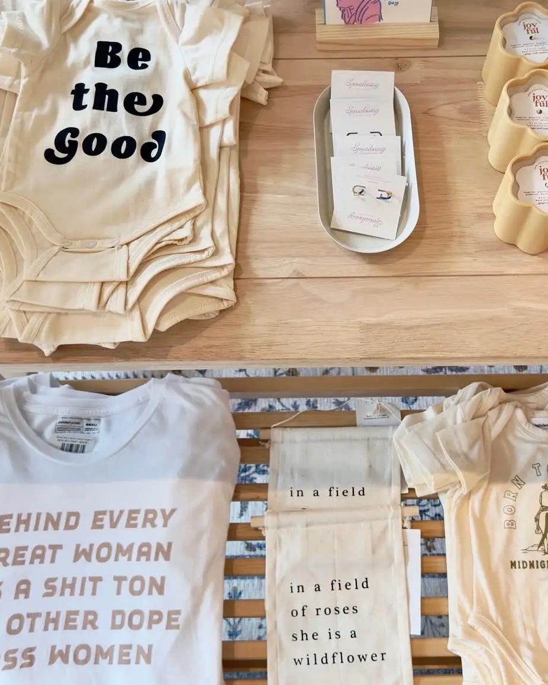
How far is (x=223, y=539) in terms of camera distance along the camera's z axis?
1.10m

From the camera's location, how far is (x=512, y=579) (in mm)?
1071

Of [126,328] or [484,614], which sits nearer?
[126,328]

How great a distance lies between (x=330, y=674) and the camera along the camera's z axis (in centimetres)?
110

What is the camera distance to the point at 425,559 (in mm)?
1144

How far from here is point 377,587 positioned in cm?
112

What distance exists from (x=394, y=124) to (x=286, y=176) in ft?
0.49

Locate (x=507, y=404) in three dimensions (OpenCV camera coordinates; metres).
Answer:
(0.33, 0.09, 1.11)

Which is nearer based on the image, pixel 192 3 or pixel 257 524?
pixel 192 3

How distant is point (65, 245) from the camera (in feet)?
2.88

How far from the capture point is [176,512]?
1.09m

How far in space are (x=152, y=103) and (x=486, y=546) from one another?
2.37ft

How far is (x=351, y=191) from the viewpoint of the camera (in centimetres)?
92

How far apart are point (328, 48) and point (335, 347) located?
41 cm

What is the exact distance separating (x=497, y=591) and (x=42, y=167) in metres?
0.79

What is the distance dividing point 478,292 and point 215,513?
1.55 feet

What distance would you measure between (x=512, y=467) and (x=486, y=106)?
50cm

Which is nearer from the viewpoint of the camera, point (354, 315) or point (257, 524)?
point (354, 315)

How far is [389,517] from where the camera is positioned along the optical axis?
3.72ft

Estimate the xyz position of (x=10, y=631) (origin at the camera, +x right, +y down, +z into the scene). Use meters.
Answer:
(-0.34, 0.37, 1.08)

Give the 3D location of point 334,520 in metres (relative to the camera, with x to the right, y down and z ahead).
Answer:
(0.09, 0.25, 1.14)
